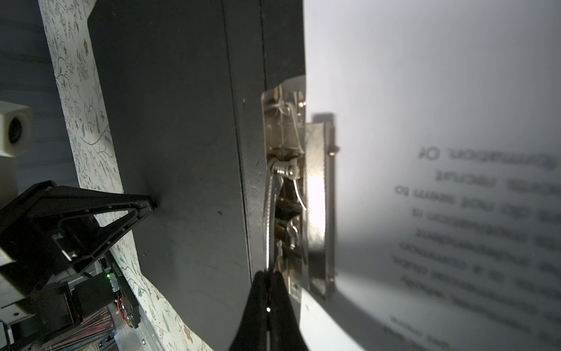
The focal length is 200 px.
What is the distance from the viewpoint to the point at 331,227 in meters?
0.08

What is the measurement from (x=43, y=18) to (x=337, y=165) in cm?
60.5

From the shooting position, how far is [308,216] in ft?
0.27

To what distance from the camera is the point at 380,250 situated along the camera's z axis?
6.7 cm

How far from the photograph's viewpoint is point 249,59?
86 millimetres

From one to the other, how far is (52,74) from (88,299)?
46.9 cm

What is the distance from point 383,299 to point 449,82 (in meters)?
0.07

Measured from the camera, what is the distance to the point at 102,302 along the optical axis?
1.242 ft

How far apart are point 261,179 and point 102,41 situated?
0.22 metres

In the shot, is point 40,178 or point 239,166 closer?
point 239,166

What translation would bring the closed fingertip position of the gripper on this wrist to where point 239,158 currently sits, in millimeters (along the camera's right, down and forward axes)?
(-16, -57, 8)

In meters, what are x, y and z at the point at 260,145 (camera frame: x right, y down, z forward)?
(-0.005, -0.012, 0.092)

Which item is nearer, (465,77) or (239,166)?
(465,77)

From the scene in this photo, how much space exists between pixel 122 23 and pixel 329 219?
8.06 inches

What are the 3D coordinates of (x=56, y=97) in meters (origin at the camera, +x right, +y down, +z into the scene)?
(-0.513, -0.166, 0.466)

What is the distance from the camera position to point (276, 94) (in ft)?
0.27

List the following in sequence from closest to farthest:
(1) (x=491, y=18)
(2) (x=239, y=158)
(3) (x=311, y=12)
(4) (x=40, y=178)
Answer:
1. (1) (x=491, y=18)
2. (3) (x=311, y=12)
3. (2) (x=239, y=158)
4. (4) (x=40, y=178)

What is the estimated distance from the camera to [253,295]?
2.94 inches

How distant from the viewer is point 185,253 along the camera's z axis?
0.559 feet

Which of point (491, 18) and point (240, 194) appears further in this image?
point (240, 194)

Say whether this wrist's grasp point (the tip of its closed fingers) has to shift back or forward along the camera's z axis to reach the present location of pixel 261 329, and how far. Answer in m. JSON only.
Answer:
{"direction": "back", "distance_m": 0.033}

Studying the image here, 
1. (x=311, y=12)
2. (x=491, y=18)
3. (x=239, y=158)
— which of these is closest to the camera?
(x=491, y=18)

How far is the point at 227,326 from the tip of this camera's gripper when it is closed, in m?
0.09

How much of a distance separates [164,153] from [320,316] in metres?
0.14

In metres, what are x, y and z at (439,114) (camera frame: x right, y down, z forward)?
(0.043, -0.014, 0.050)

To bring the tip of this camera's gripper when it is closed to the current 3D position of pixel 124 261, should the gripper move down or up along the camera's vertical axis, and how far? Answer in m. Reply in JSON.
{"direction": "down", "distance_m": 0.100}

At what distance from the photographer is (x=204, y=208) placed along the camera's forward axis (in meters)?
0.13
